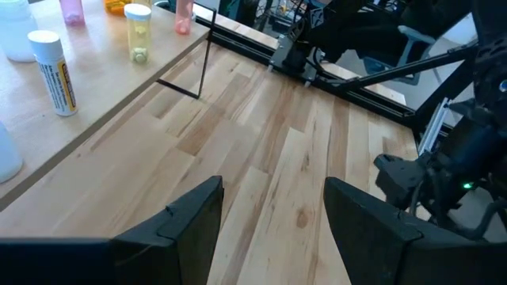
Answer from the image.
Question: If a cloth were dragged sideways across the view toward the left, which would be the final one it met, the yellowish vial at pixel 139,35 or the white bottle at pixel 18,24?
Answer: the white bottle

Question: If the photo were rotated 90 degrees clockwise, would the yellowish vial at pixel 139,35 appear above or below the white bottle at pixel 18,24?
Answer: below

